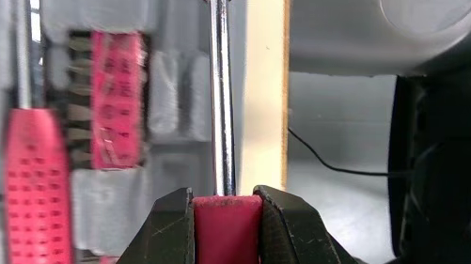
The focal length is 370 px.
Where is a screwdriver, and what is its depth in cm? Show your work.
Pixel: (37, 180)
Edge pixels: (5, 168), (68, 165)
Size in the image = √((68 - 5)² + (168 - 165)²) = 63 px
True size ≈ 2.1 cm
Distance from the camera = focal length · true size / size in the image = 370 · 2.1 / 63 = 12.3 cm
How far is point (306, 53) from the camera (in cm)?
28.1
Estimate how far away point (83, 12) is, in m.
0.12
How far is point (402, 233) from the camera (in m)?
0.27
